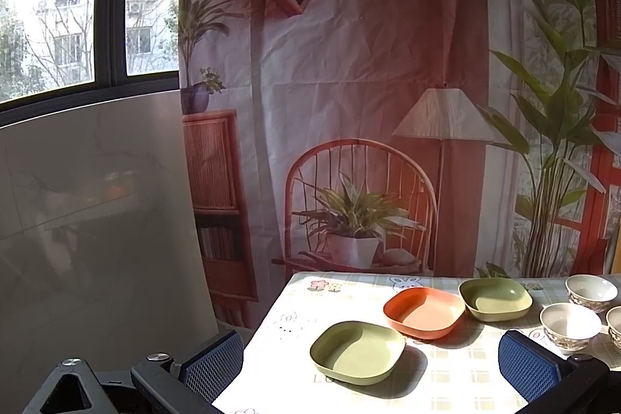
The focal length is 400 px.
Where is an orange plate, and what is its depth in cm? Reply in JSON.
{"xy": [422, 313], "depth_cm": 74.3}
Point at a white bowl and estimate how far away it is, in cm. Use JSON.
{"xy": [568, 325], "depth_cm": 61.9}
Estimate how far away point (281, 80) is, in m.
0.88
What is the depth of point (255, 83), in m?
0.89
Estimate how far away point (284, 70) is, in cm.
86.4
